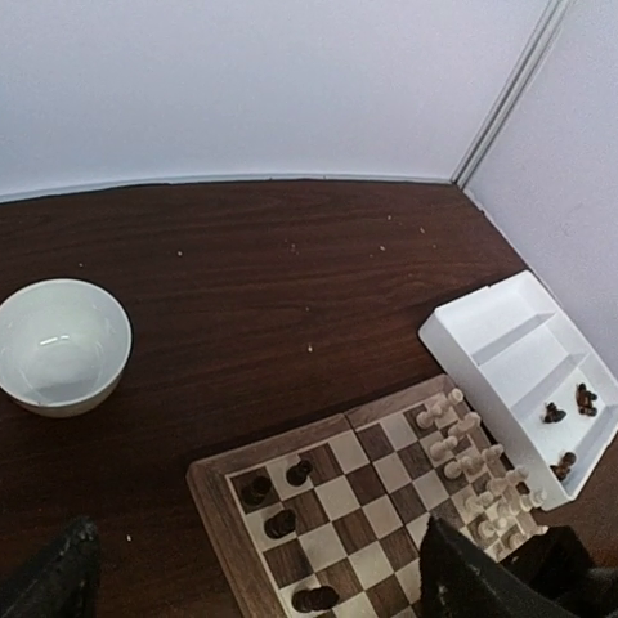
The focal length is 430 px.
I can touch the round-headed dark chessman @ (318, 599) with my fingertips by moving 0.04 metres to the right, 0.19 metres down and 0.09 metres forward.
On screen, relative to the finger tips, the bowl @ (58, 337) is higher.
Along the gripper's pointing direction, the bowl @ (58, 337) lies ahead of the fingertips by 0.25 metres.
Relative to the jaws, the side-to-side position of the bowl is 0.17 metres to the left.
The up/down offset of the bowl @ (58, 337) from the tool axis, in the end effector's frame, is 0.07 metres down.
